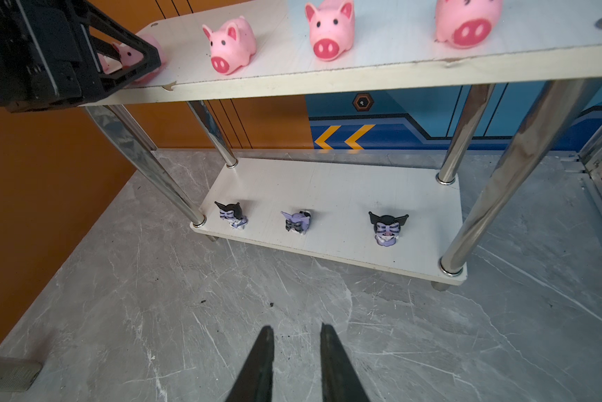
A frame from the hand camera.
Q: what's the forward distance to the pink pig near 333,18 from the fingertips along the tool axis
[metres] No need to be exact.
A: 0.12 m
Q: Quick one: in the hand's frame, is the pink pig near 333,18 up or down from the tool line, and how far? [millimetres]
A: Up 119 mm
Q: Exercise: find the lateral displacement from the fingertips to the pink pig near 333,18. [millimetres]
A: Right 26 mm
